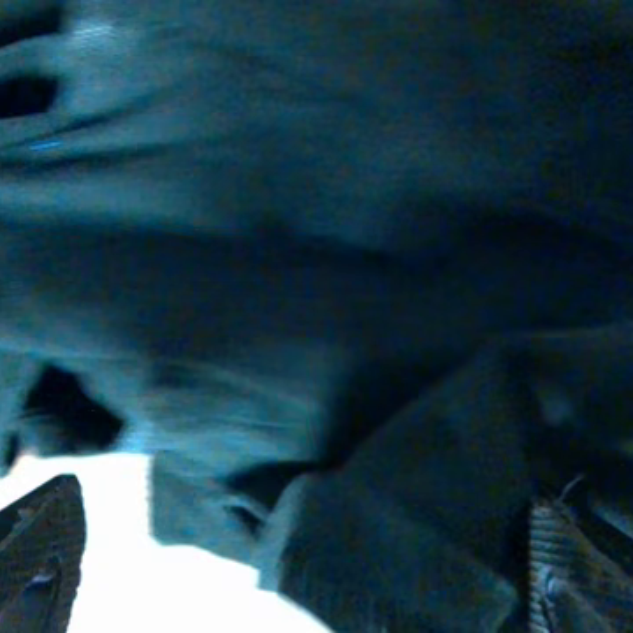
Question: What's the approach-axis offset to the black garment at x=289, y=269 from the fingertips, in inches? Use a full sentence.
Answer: Depth-wise, along the approach, the black garment at x=289, y=269 lies in front of the fingers by 1.7 in.

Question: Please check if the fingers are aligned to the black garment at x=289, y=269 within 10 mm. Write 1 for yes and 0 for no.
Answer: 0

